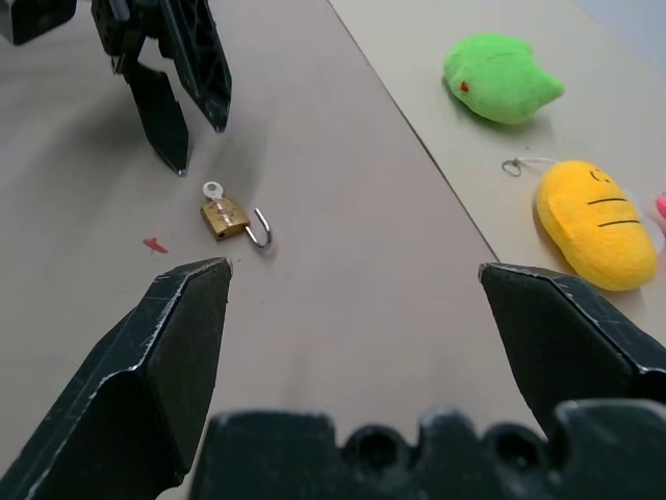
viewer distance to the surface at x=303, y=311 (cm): 22
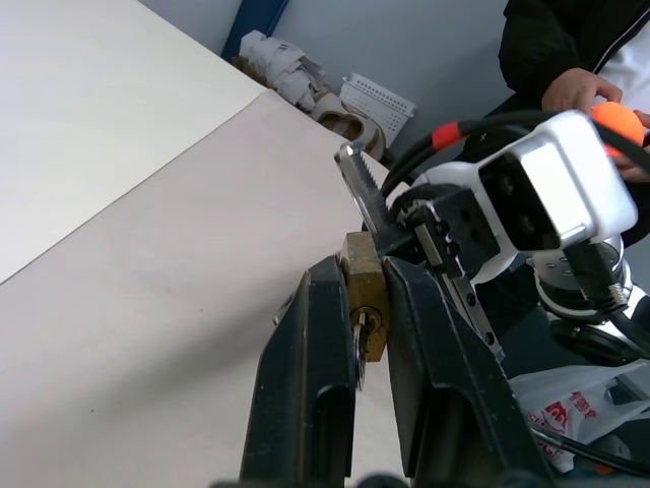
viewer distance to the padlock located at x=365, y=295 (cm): 9
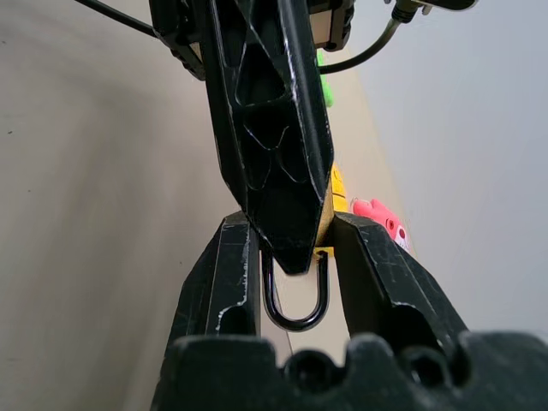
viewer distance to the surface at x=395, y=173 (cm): 57
